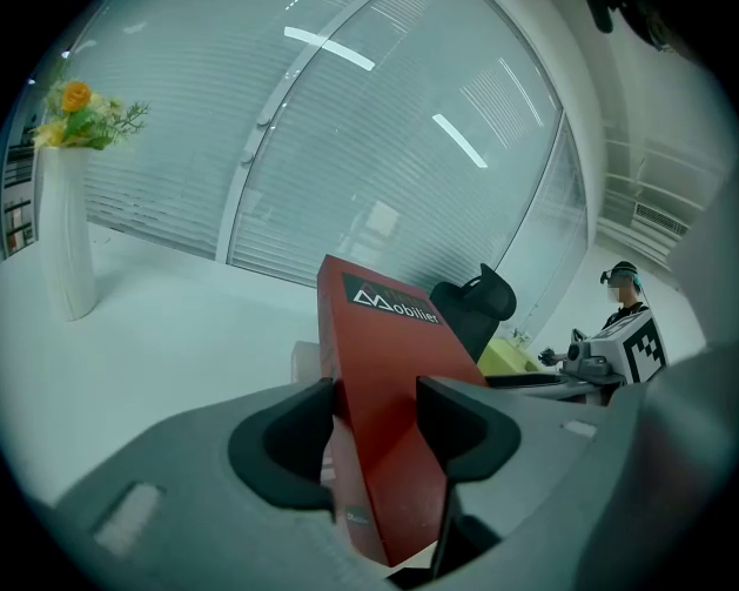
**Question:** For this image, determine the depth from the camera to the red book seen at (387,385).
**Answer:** 10.1cm

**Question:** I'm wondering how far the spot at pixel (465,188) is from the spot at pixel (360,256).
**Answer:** 46.4cm

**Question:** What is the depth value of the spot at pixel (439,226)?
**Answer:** 59.3cm

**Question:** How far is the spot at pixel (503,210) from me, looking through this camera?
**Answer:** 64.5cm

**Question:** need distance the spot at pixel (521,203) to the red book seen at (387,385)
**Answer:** 105.2cm

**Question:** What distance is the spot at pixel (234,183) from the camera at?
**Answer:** 32.3cm

